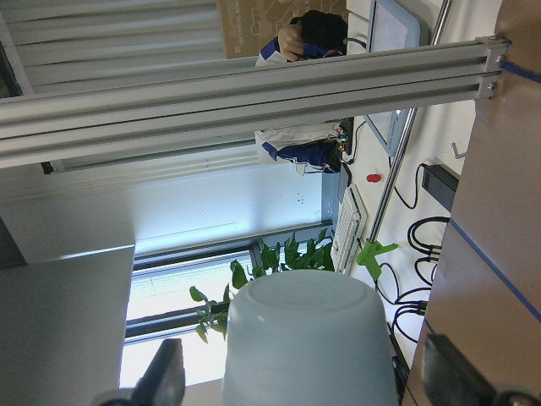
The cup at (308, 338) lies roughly 1.9 in from the fingertips.
